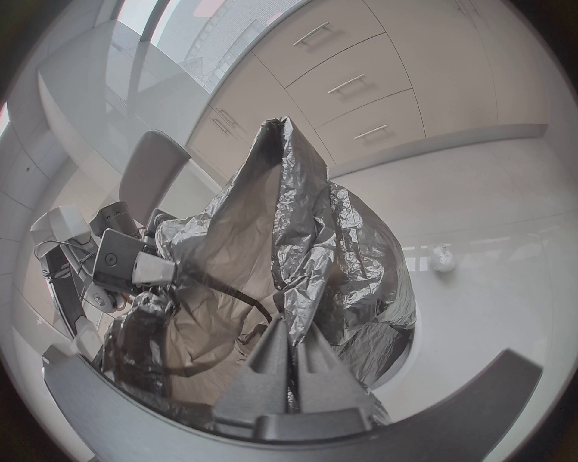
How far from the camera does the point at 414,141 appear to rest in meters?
0.504

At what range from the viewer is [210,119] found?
0.703 meters

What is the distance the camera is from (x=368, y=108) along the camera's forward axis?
474 millimetres

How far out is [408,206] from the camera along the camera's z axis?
0.505 meters

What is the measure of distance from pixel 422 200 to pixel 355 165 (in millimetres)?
419

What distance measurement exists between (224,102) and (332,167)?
0.682 m

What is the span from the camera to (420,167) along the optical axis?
54.3cm

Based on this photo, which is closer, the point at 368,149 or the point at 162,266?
the point at 162,266

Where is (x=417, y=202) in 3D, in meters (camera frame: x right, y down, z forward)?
(0.488, -0.108, 0.482)

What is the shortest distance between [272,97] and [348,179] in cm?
57.2

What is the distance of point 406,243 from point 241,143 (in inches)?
37.12

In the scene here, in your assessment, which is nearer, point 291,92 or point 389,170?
point 291,92

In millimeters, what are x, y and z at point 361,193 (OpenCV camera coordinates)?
(352, -185, 702)

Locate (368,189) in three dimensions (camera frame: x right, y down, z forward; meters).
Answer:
(0.380, -0.199, 0.687)

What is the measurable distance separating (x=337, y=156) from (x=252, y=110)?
0.480 m

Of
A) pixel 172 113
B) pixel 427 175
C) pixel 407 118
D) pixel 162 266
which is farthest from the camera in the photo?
pixel 172 113

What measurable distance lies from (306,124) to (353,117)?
213 mm

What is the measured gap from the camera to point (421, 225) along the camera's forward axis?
1.424 ft

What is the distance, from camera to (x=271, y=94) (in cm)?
53.8

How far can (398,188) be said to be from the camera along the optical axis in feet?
1.882

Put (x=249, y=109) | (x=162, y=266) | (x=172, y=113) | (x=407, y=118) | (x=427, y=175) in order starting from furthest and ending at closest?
1. (x=172, y=113)
2. (x=249, y=109)
3. (x=427, y=175)
4. (x=407, y=118)
5. (x=162, y=266)

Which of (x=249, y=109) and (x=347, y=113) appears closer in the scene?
(x=347, y=113)

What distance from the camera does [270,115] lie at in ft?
2.068
